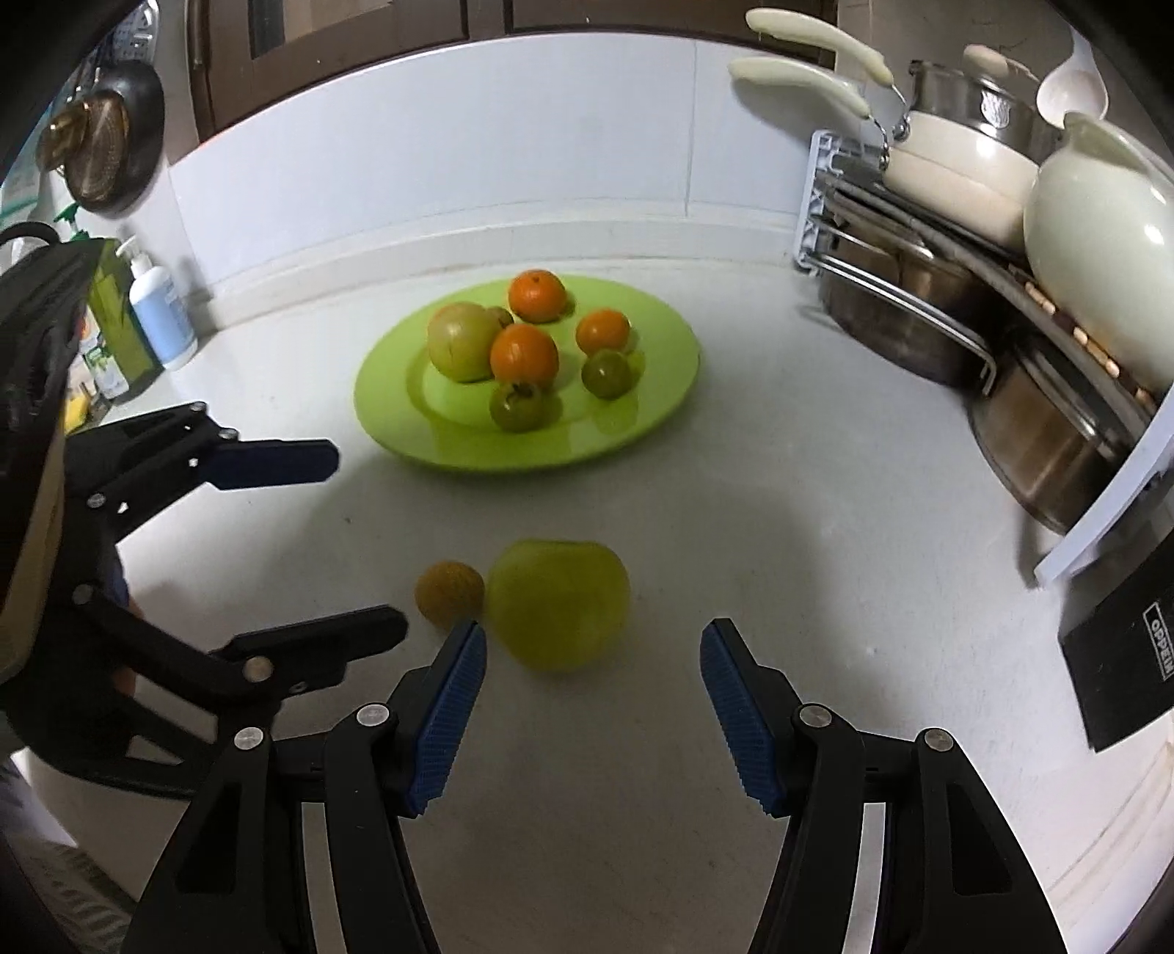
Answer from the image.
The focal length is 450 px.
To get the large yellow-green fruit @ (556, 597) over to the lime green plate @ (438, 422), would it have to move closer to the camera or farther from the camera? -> farther
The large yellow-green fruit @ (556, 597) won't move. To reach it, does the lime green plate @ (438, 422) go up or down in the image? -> down
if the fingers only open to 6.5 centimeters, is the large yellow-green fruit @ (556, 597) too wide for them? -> No.
